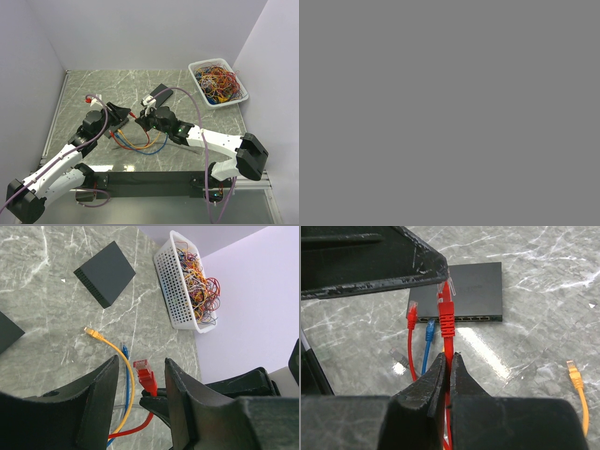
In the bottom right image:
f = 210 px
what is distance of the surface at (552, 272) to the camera 13.9 in
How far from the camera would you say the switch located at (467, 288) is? 13.8 in
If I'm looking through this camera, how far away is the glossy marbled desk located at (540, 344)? 12.6 in
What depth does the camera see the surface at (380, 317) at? 15.7 in
